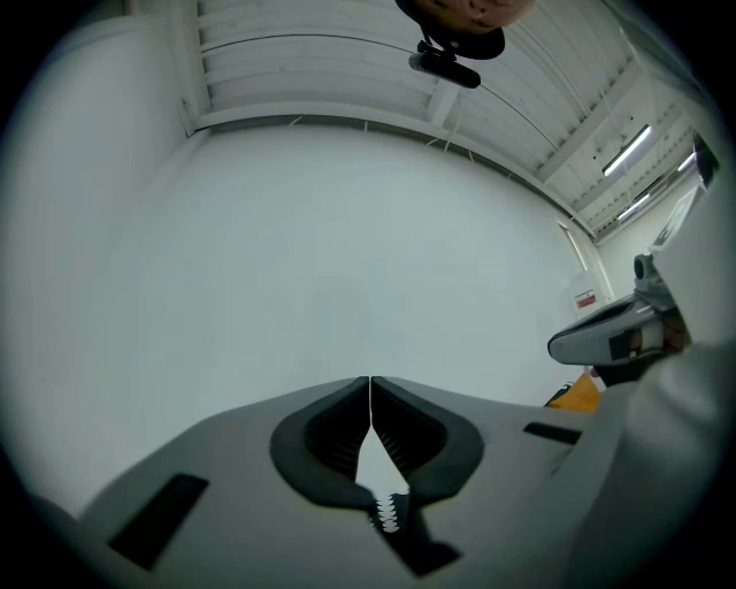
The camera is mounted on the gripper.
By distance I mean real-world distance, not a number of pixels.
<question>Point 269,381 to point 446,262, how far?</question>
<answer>758 mm.</answer>
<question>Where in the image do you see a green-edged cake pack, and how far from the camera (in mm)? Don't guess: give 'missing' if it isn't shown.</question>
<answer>missing</answer>
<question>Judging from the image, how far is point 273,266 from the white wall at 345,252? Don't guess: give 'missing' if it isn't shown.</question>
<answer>251 mm.</answer>
